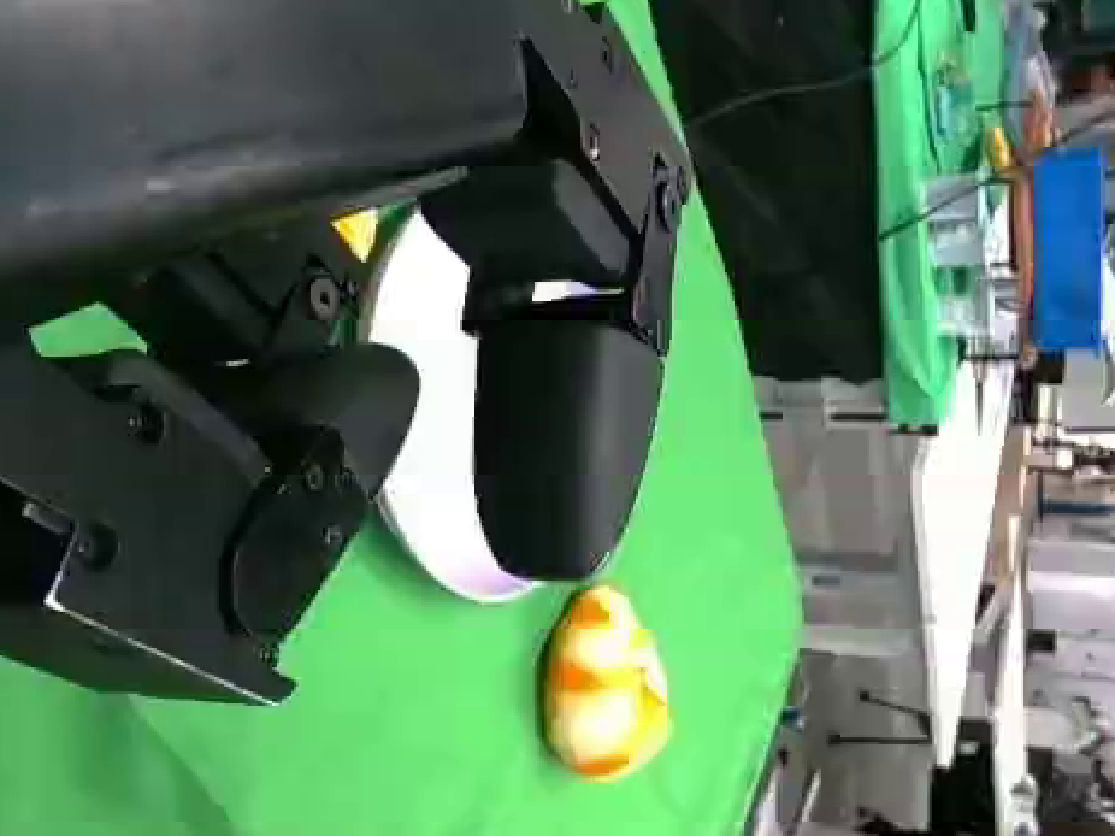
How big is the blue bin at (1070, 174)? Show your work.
True span ~ 22.9 cm
Opposite edges: (1066, 350), (1069, 150)
Span in pixels = sqrt((1069 - 1066)**2 + (350 - 150)**2) = 200 px
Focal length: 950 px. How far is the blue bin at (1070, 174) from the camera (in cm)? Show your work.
Depth = focal length * true span / span in pixels = 950 * 22.9 / 200 = 108.8 cm
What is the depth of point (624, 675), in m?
0.516
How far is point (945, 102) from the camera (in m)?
1.111
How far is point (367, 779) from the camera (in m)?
0.391
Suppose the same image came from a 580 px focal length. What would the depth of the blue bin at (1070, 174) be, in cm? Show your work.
Depth = focal length * true span / span in pixels = 580 * 22.9 / 200 = 66.4 cm
